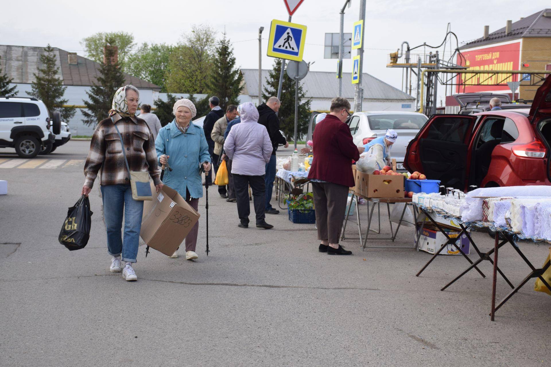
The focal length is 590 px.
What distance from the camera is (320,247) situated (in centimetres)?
741

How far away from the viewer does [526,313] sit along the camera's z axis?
16.5 feet

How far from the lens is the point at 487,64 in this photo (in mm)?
57000

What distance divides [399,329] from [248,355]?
50.3 inches

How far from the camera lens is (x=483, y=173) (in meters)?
8.90

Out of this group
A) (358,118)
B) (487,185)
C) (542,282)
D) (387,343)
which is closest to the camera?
(387,343)

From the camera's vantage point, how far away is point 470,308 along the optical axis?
5133 mm

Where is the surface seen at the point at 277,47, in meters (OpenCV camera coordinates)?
(0.04, -2.78, 12.11)

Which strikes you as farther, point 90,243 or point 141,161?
point 90,243

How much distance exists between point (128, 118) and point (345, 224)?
12.6 feet

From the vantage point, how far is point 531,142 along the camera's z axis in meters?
7.91

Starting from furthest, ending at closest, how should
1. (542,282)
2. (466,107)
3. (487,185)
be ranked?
1. (466,107)
2. (487,185)
3. (542,282)

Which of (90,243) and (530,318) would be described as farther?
(90,243)

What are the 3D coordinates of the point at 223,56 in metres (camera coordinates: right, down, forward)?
(-4.05, -9.96, 46.53)

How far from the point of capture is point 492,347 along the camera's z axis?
4.20 metres

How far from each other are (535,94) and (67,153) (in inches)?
827

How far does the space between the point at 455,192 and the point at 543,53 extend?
51518mm

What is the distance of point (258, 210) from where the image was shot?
29.6ft

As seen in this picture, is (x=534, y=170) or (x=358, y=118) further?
(x=358, y=118)

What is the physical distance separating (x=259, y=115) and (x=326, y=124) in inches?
129

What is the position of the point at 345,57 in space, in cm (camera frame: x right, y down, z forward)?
(312, -561, 2641)

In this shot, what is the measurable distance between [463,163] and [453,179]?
282mm

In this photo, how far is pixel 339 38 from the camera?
23422mm
